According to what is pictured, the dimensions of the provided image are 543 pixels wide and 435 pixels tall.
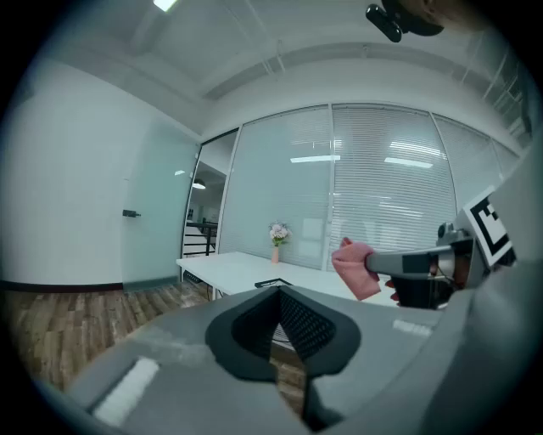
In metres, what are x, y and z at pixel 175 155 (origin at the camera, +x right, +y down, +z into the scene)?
(-1.485, -0.953, 1.539)

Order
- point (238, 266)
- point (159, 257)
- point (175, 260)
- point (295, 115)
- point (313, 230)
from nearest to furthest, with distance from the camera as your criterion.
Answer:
point (238, 266) → point (313, 230) → point (295, 115) → point (159, 257) → point (175, 260)

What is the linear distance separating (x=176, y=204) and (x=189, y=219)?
497mm

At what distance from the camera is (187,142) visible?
5.481 ft

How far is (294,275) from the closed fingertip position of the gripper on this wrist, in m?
0.66

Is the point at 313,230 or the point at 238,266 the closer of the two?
the point at 238,266

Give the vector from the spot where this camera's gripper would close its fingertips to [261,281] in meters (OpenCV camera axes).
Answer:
(-0.063, 0.243, 0.455)

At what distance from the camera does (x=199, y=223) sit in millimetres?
2235

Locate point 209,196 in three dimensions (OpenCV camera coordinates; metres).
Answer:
(-1.196, -0.418, 2.247)

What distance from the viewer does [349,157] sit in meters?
0.87

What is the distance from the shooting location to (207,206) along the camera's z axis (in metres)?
2.25

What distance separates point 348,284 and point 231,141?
2.20 m

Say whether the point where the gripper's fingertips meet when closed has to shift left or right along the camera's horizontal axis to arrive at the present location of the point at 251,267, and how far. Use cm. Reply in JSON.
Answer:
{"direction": "left", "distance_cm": 14.5}

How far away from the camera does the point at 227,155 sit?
191.7 centimetres

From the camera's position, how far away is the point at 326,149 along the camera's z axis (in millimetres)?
956

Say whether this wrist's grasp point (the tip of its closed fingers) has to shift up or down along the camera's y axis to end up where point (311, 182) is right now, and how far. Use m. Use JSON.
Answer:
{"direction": "up", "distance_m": 0.347}

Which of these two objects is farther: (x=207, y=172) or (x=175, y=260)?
(x=207, y=172)

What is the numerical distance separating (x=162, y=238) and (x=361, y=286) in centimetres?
215.6

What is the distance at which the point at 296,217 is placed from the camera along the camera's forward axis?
39.37 inches

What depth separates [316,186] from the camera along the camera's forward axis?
95.8 centimetres

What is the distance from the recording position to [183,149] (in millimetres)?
1648

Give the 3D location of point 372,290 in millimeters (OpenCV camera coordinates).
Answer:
(127, 91, 126)

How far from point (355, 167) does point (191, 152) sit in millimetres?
2321

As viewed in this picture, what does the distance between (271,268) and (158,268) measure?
1.76 metres

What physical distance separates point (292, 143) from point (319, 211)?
27.83 inches

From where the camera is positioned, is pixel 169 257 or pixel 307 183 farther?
pixel 169 257

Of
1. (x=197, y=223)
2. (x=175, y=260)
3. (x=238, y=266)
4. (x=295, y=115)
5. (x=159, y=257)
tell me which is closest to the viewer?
(x=238, y=266)
